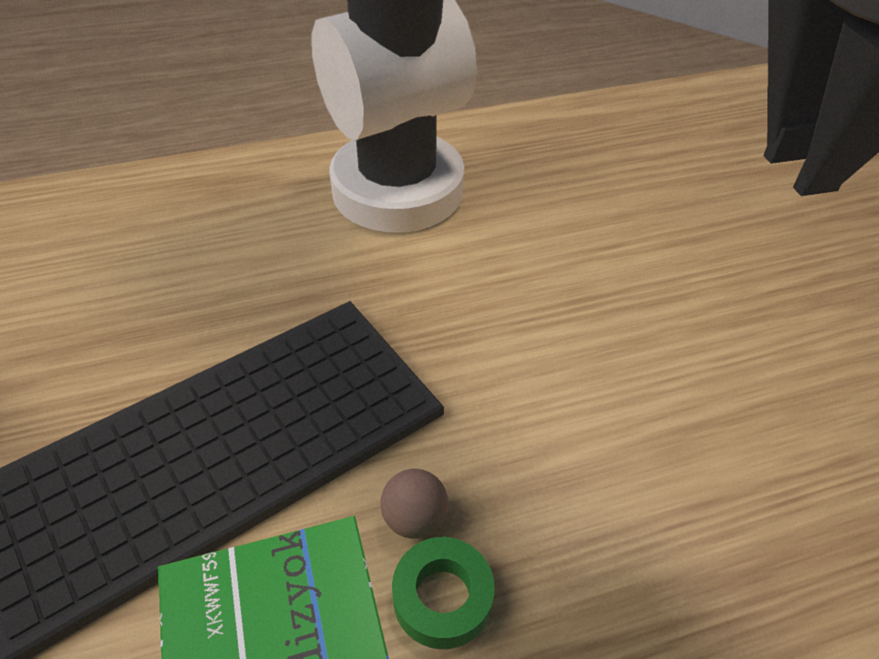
distance from camera to the point at column 248, row 465: 466 mm.
camera depth of the keyboard at pixel column 193, row 470: 463 mm.
the point at column 565, row 58 depth from viewpoint: 2396 mm.
the ball at pixel column 414, row 503 distance from lens: 423 mm.
distance from camera to the point at column 314, row 13: 2598 mm.
distance camera to the point at column 475, row 10: 2632 mm.
estimated 3D distance, the keyboard at pixel column 193, row 470 to the ball at pixel column 414, row 503: 152 mm.
